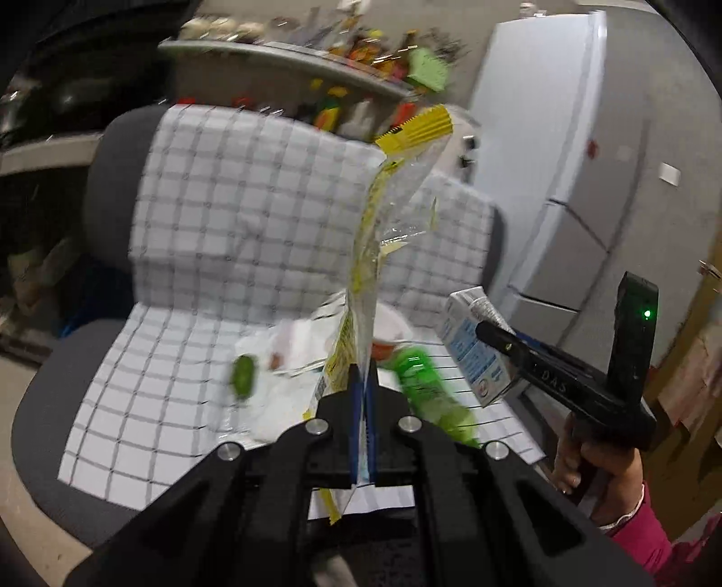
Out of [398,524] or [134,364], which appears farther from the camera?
[134,364]

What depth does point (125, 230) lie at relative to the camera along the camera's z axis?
309 mm

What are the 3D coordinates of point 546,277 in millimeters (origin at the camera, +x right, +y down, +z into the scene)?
(510, -71, 636)

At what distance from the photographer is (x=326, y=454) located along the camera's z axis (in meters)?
0.068

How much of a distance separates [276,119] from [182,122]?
161 millimetres

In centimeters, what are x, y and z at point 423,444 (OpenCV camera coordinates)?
(1.8, 3.8, 6.8)

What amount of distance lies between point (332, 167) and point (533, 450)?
0.593m

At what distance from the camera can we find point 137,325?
355 millimetres

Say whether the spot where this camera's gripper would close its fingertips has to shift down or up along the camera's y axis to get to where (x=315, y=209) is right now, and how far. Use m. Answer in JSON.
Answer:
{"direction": "up", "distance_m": 0.185}

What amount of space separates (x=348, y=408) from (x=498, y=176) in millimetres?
874

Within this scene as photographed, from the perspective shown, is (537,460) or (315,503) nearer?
(315,503)

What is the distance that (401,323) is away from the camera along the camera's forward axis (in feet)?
1.636

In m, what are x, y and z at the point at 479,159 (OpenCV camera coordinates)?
(0.406, -0.486, 0.788)

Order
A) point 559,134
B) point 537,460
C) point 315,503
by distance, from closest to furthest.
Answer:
point 315,503
point 537,460
point 559,134

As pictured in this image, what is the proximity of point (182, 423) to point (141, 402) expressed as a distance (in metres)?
0.066

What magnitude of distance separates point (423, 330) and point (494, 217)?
0.311 meters

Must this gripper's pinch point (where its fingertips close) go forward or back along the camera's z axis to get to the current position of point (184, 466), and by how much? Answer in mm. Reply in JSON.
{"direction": "forward", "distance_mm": 80}

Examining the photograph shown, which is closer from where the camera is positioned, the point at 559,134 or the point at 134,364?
the point at 134,364

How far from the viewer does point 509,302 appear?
2.200 ft

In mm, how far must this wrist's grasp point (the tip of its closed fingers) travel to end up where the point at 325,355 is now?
247

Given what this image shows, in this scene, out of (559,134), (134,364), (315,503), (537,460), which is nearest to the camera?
(315,503)

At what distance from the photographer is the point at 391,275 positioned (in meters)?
0.529

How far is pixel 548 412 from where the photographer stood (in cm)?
96.7

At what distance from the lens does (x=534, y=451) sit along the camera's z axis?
36.7 cm

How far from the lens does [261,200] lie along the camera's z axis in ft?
1.266

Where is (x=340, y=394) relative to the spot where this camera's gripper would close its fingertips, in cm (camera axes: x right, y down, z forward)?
(-0.6, -0.3, -3.7)

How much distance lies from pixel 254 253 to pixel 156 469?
33.7cm
